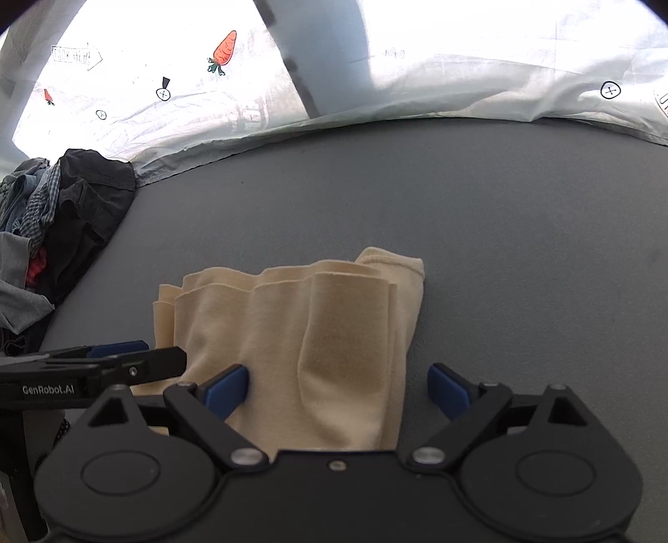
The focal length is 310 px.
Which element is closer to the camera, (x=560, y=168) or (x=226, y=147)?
(x=560, y=168)

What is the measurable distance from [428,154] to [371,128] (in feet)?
0.297

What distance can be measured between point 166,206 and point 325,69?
285mm

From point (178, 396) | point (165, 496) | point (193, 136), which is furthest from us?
point (193, 136)

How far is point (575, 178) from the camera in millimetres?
191

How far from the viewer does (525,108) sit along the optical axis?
23.9cm

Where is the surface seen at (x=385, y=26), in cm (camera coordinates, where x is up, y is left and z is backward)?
(25.8, -4.4, -22.1)

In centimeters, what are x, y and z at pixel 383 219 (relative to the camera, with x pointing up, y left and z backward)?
(5.3, -3.2, -22.9)

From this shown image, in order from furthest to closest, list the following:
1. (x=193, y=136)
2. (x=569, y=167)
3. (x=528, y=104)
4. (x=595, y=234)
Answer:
(x=193, y=136) > (x=528, y=104) > (x=569, y=167) > (x=595, y=234)

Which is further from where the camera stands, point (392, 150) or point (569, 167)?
point (392, 150)

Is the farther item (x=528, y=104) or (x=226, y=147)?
(x=226, y=147)

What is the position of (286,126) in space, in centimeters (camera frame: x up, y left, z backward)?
(19.9, 6.6, -33.9)

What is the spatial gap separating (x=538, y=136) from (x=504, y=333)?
21.5 cm

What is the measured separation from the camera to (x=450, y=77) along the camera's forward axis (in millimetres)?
259

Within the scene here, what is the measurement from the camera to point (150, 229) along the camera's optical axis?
367mm

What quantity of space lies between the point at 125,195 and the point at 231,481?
0.591 metres

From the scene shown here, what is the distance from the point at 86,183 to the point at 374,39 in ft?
1.635

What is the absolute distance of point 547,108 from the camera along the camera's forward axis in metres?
0.228

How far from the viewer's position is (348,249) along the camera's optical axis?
0.731 feet

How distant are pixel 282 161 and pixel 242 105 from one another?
0.122m

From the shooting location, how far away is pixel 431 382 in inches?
4.90

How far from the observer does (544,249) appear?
17.1 centimetres

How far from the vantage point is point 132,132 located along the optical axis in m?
0.424
